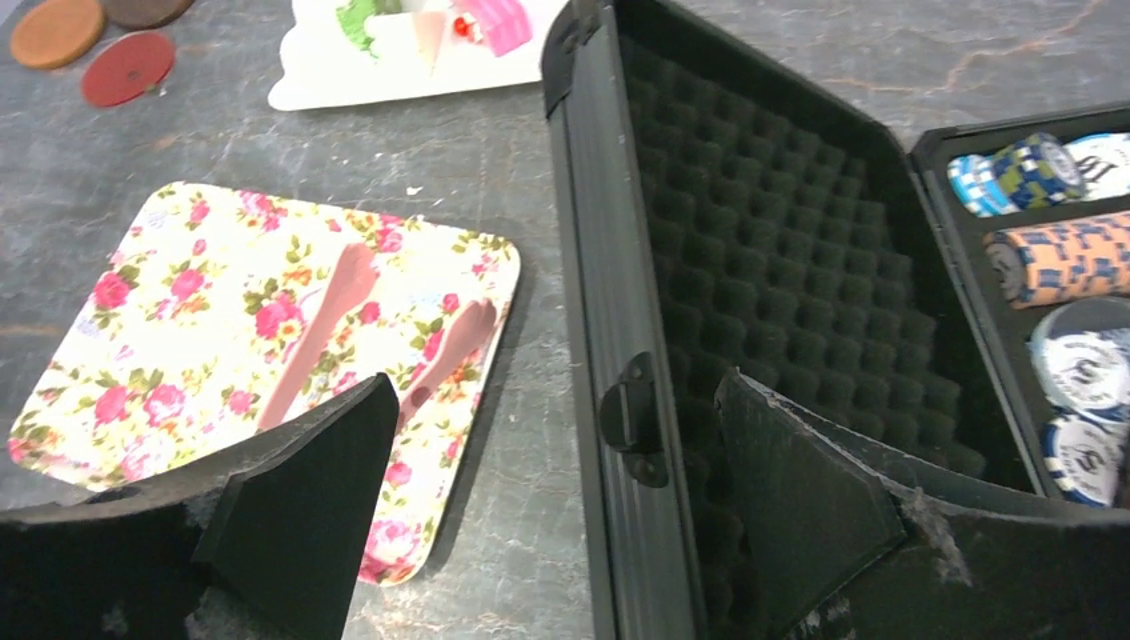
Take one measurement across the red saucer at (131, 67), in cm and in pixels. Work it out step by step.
Actual size: about 8.7 cm
Opposite edges: (83, 93), (172, 44)
Apparent size = sqrt((172 - 83)^2 + (93 - 44)^2) = 102 px
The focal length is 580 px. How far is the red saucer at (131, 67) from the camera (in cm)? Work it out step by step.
Depth = focal length * actual size / apparent size = 580 * 8.7 / 102 = 49.5 cm
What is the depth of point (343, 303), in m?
0.380
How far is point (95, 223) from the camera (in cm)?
44.4
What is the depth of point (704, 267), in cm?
20.9
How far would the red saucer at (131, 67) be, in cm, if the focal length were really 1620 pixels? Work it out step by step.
Depth = focal length * actual size / apparent size = 1620 * 8.7 / 102 = 138.2 cm
